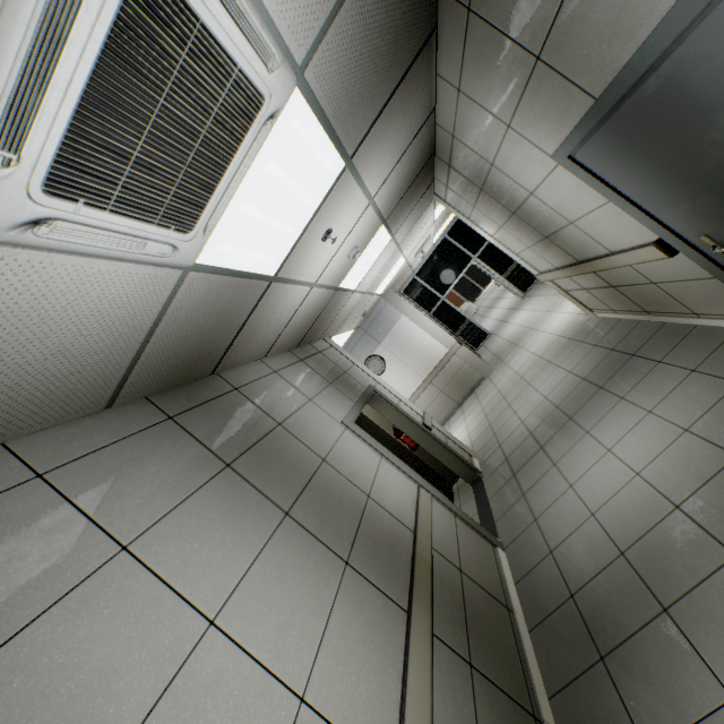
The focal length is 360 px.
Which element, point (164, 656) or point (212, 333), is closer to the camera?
point (164, 656)

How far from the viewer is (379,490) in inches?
128

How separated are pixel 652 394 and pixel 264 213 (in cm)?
383

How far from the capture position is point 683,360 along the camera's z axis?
3.44 metres

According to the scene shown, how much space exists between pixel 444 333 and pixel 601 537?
6.52 m

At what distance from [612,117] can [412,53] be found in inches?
49.8

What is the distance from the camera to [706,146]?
1.80 metres

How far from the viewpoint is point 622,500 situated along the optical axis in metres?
2.95

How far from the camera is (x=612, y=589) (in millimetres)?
2510

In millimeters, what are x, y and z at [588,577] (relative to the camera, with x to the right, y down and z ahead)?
(1713, 1628, 2734)

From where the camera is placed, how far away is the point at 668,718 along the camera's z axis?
1.81 meters

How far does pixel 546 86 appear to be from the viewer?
219 centimetres

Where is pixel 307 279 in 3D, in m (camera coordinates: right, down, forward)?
(-0.53, -0.79, 3.48)

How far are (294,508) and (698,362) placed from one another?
370cm

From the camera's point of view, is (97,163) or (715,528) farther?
(715,528)

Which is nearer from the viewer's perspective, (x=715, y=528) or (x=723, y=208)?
(x=723, y=208)

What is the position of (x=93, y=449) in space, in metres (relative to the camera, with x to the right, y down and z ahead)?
(-1.36, 0.44, 1.83)

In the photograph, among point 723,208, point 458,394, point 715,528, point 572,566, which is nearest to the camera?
point 723,208

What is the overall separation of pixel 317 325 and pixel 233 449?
9.47 ft

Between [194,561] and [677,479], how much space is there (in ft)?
10.6

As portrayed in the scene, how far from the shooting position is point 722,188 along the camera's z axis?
6.42 feet

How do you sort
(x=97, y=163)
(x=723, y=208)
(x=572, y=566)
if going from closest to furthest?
(x=97, y=163) < (x=723, y=208) < (x=572, y=566)

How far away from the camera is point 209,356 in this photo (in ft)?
9.10
